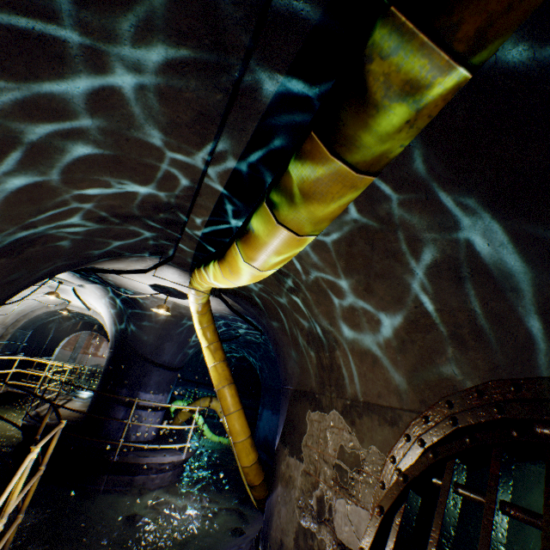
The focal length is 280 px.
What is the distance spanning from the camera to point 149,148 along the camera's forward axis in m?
2.27

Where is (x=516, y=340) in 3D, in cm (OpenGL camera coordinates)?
(170, -46, -194)

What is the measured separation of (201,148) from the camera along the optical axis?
2.31 metres

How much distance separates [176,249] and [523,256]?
408cm

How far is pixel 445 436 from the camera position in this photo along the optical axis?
2.18 meters

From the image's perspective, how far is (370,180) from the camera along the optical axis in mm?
1335

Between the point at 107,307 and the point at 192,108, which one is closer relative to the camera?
the point at 192,108

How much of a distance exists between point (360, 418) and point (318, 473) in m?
1.10

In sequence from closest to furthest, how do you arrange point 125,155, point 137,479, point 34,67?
1. point 34,67
2. point 125,155
3. point 137,479

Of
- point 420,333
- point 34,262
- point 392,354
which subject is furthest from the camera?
point 34,262

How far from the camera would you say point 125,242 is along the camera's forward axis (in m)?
3.99

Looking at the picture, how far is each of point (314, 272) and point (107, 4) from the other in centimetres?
277

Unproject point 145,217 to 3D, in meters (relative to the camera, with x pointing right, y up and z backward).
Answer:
(-1.60, 0.71, -3.40)

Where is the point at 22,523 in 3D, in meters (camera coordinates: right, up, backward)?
(-4.58, -4.51, -4.99)

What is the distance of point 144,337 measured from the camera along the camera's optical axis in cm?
830

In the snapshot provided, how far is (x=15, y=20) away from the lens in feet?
4.12

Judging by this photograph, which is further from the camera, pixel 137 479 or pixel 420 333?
pixel 137 479

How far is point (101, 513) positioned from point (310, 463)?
4.99m

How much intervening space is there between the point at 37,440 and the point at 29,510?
2846 mm

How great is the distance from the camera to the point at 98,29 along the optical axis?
54.9 inches

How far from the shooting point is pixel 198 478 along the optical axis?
8.09 meters

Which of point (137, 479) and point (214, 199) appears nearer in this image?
point (214, 199)

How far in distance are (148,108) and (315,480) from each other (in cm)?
449
